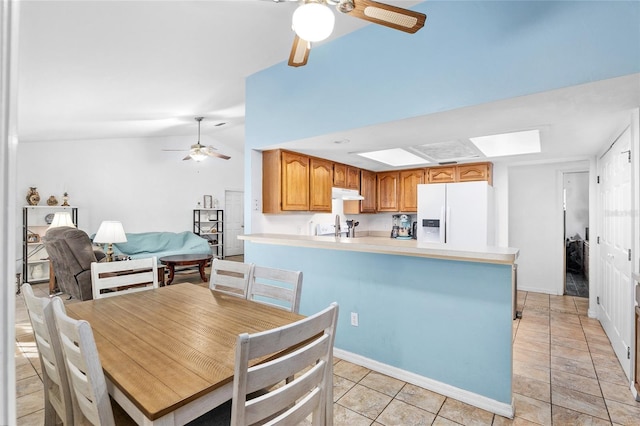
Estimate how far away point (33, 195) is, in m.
5.57
